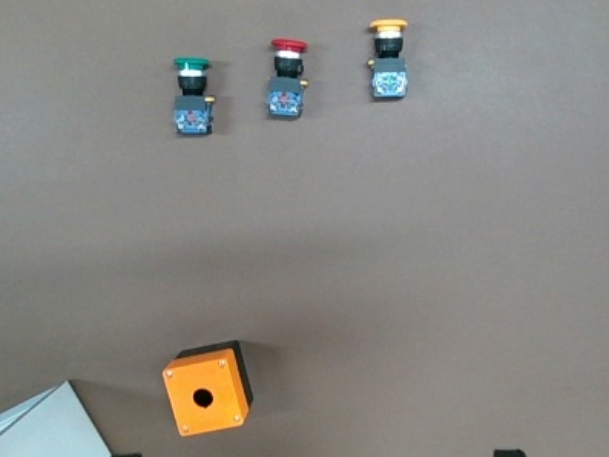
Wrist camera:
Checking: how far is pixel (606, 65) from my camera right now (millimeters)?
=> 611 millimetres
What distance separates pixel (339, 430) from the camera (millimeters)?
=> 704 millimetres
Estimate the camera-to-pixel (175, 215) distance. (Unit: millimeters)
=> 684 millimetres
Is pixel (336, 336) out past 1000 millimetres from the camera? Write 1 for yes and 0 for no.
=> 0
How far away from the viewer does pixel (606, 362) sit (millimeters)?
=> 658 millimetres
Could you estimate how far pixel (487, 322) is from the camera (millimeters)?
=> 666 millimetres
